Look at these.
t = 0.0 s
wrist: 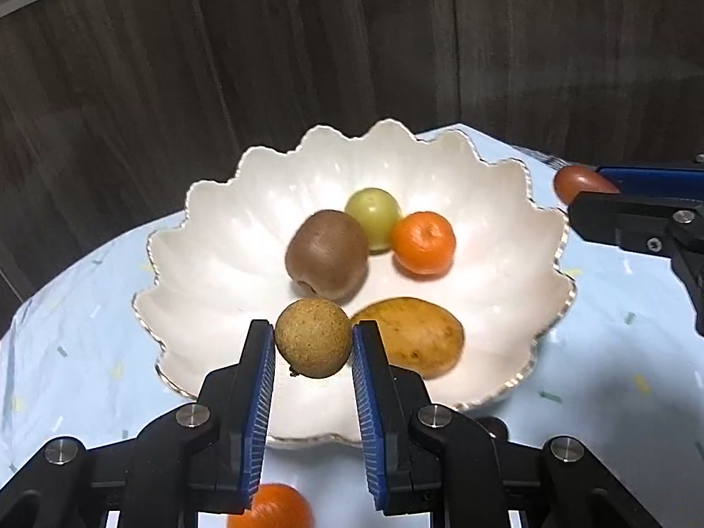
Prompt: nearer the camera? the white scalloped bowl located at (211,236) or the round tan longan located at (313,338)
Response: The round tan longan.

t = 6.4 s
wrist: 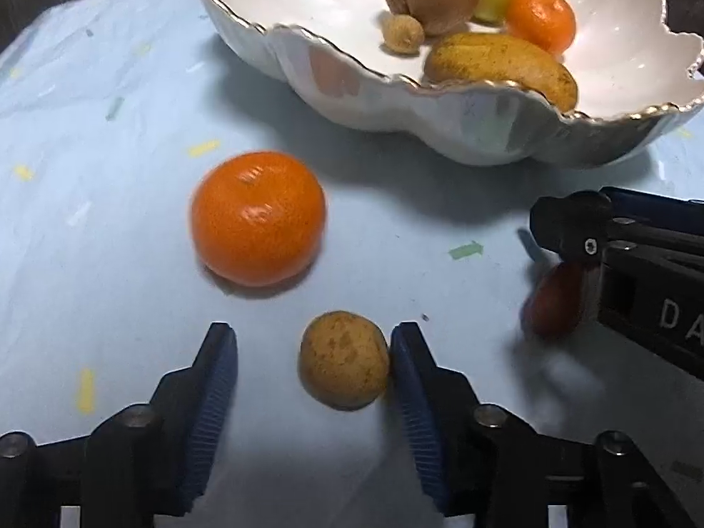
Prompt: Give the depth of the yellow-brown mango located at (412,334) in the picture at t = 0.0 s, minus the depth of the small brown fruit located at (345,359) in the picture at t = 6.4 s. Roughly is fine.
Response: 131 mm.

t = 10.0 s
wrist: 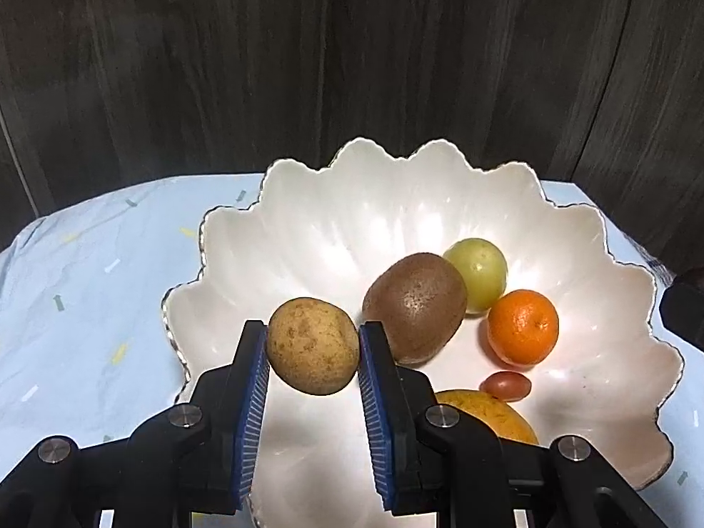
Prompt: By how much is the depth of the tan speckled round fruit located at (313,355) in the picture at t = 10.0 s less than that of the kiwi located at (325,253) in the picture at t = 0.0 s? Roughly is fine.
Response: 187 mm.

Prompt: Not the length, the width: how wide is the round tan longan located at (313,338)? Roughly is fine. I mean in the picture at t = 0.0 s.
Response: About 21 mm.

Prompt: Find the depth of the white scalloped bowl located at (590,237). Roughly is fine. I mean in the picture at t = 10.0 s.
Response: About 261 mm.

